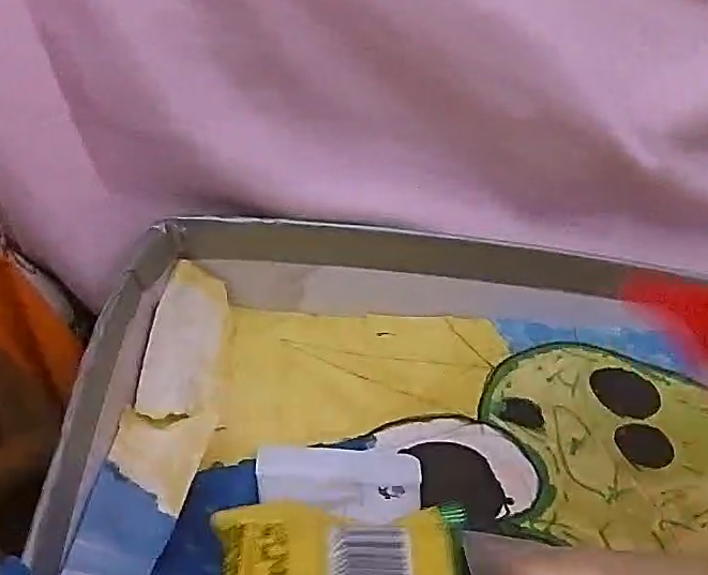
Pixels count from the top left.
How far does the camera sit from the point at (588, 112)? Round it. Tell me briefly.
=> 0.25 metres or so.
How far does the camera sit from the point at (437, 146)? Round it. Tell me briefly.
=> 0.25 metres or so.
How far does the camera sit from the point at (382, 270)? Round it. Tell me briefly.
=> 0.26 metres or so.
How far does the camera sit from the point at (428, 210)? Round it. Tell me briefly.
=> 0.26 metres or so.
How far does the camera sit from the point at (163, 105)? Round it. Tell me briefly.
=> 0.24 metres or so.
